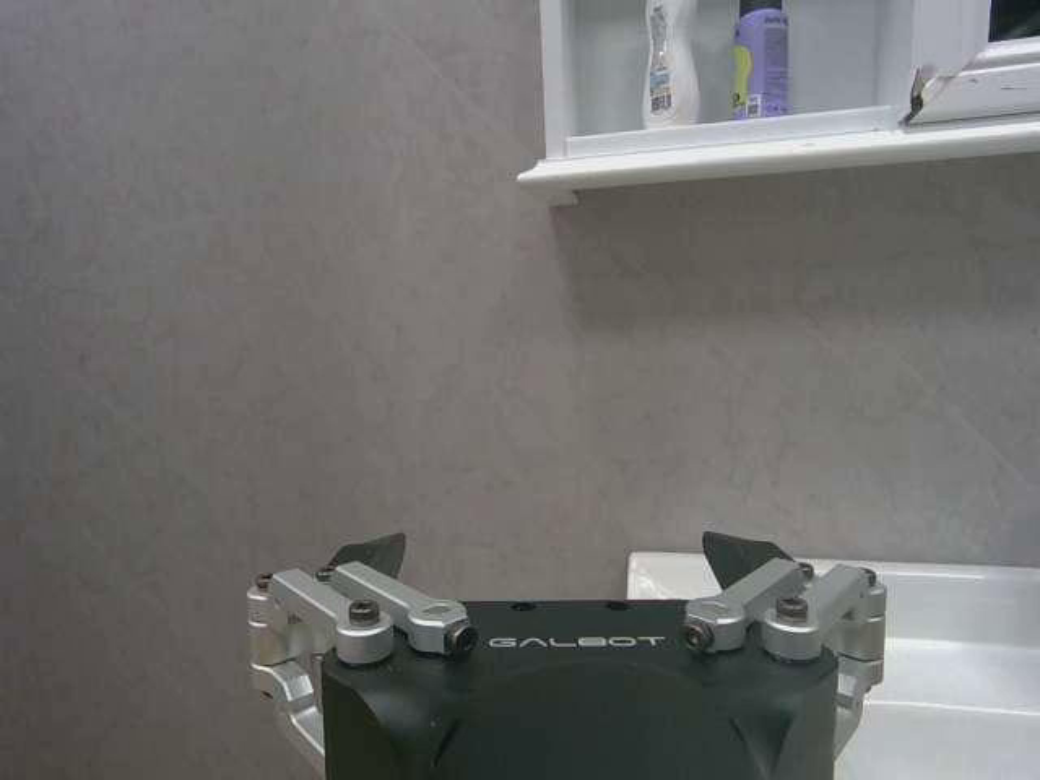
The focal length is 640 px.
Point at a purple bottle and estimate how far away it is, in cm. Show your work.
Pixel: (759, 93)
Edges: (736, 60), (788, 59)
Span in pixels = √((788 - 736)² + (60 - 59)²) = 52 px
Real span ≈ 4.2 cm
Depth = focal length · real span / span in pixels = 640 · 4.2 / 52 = 51.7 cm
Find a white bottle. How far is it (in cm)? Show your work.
Pixel: (670, 90)
Edges: (649, 64), (693, 64)
Span in pixels = 693 - 649 = 44 px
Real span ≈ 3.6 cm
Depth = focal length · real span / span in pixels = 640 · 3.6 / 44 = 52.4 cm
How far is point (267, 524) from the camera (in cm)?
79.1
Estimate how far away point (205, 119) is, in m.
0.72
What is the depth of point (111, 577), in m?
0.86
